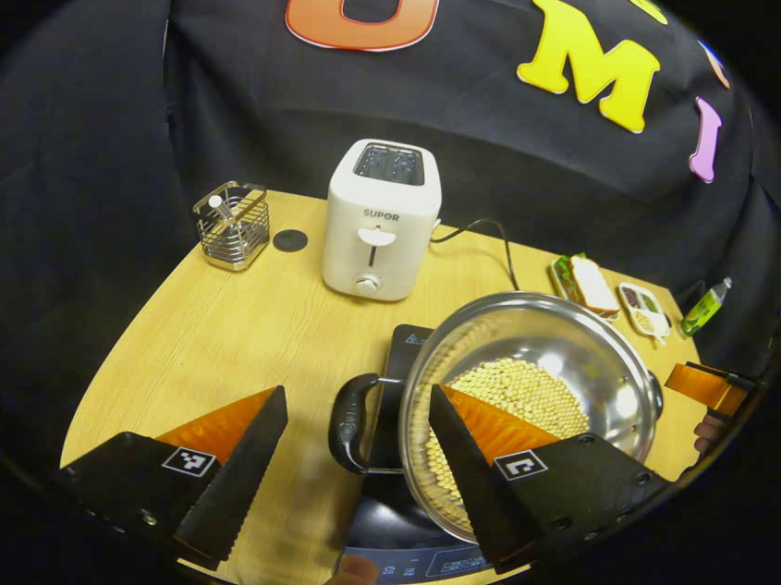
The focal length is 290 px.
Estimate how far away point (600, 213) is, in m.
0.517
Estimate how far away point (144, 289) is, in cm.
52.8
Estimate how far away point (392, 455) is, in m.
0.184
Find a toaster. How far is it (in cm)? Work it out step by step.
Location: (384, 216)
Endpoints: (327, 212), (433, 229)
Apparent size = √((433 - 327)² + (229 - 212)²) = 107 px
Actual size ≈ 10.7 cm
Depth = focal length · actual size / apparent size = 290 · 10.7 / 107 = 29.0 cm
